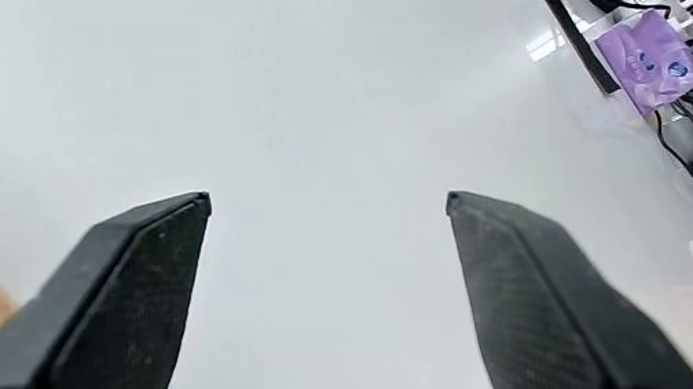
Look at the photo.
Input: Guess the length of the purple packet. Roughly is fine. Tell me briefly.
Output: The estimated length of the purple packet is 117 millimeters.
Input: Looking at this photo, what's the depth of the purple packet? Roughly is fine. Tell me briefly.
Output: The range from the camera to the purple packet is 540 millimeters.
